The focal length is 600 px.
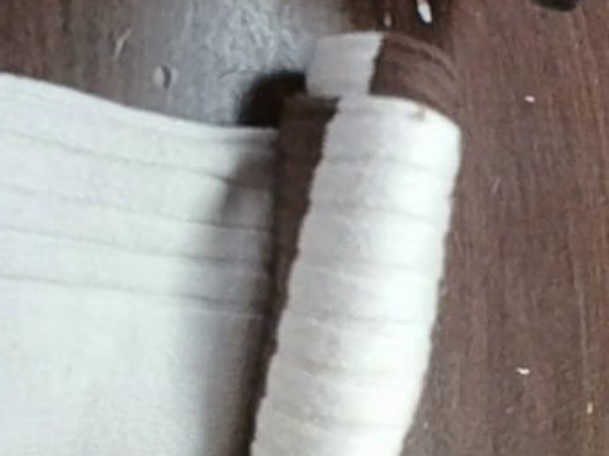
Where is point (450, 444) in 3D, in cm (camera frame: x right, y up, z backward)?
(3.1, -4.7, -12.1)

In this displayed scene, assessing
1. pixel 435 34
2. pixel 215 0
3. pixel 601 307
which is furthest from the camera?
pixel 601 307

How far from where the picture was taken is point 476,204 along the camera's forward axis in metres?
0.125

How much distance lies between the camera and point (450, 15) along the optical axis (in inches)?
4.83

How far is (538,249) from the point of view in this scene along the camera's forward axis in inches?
5.31

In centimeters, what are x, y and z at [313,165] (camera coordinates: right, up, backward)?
(0.1, 0.9, -8.8)

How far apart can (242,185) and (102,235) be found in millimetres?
23

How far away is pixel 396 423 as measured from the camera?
0.246ft

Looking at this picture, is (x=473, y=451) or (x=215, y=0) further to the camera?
(x=473, y=451)

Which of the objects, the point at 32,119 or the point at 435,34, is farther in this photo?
the point at 435,34

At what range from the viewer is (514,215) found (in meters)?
0.130

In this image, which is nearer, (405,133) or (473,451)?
(405,133)

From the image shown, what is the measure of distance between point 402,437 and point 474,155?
0.069 meters

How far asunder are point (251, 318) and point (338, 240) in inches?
0.93

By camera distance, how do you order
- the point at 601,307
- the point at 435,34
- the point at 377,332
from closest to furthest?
the point at 377,332
the point at 435,34
the point at 601,307

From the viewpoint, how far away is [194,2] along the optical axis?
95mm

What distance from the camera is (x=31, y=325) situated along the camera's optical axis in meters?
0.078

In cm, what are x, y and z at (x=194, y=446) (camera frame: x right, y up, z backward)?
(-1.7, -3.3, -8.6)

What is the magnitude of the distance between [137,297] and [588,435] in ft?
0.422

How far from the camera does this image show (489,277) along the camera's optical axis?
0.126 metres

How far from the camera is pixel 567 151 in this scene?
0.463ft

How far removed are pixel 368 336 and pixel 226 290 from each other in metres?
0.027
